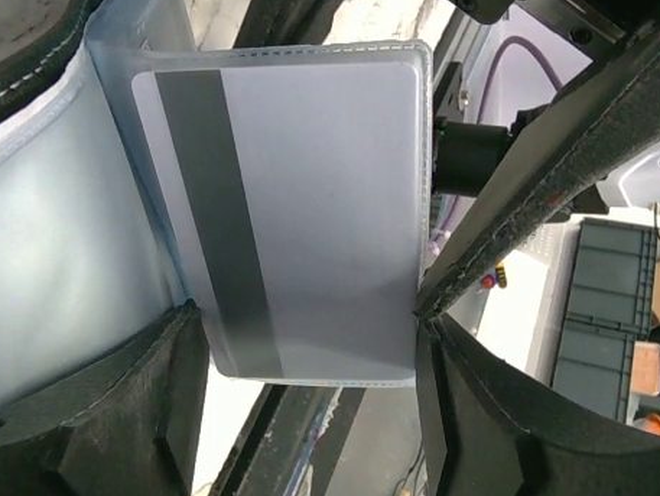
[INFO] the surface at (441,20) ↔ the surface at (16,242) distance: 45.6 centimeters.
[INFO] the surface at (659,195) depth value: 37.8 centimeters.
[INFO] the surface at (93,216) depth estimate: 11.0 centimeters.
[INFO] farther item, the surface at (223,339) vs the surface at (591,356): The surface at (591,356).
